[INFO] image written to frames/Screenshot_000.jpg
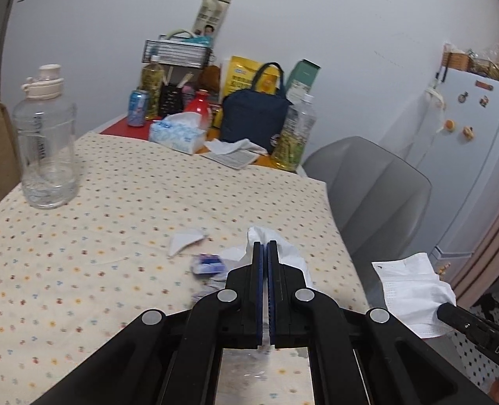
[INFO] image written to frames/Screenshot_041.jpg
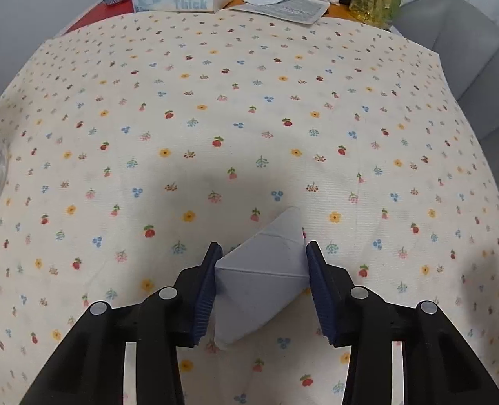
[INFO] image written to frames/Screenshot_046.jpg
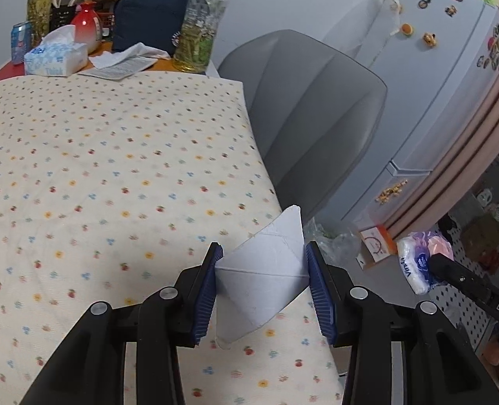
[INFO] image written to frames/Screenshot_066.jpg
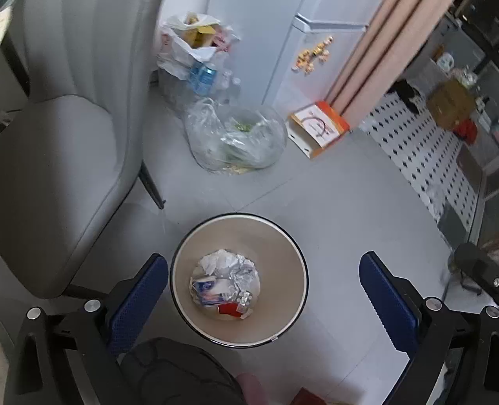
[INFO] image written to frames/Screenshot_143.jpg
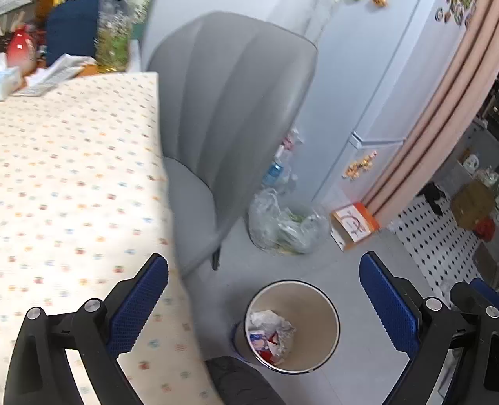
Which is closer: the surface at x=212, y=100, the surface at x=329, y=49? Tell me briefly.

The surface at x=212, y=100 is the nearer one.

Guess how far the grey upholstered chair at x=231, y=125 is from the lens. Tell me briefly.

56.0 cm.

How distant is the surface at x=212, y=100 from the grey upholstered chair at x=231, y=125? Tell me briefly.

roughly 10.1 cm

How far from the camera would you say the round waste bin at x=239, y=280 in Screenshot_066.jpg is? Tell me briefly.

I'd say 59.6 cm.

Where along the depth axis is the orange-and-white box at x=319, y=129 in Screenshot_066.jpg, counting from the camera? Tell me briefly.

102.3 cm from the camera.

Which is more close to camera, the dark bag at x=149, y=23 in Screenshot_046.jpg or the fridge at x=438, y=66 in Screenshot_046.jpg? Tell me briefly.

That would be the dark bag.

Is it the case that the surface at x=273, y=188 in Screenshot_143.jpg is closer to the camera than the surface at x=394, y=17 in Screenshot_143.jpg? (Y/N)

N

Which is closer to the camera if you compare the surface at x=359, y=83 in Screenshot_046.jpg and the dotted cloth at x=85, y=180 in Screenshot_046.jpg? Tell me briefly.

The dotted cloth at x=85, y=180 in Screenshot_046.jpg, it seems.

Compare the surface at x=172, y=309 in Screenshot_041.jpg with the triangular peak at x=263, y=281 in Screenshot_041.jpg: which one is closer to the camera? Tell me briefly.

The surface at x=172, y=309 in Screenshot_041.jpg is closer to the camera.

